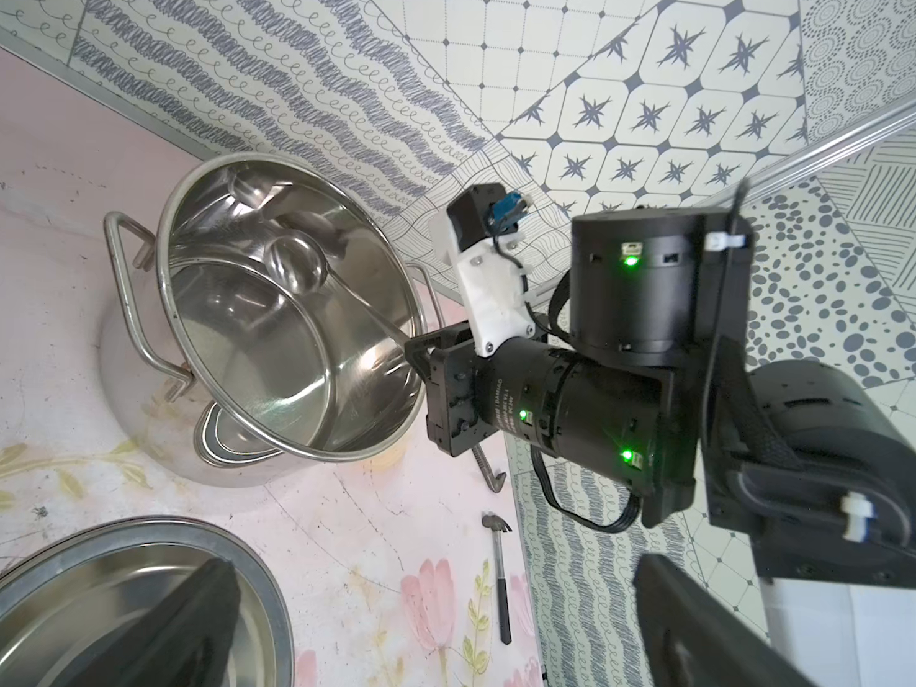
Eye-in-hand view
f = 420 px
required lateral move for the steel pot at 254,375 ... left
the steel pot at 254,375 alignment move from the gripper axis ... left: 0.204 m; down: 0.155 m
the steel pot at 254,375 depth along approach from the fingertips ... 0.345 m
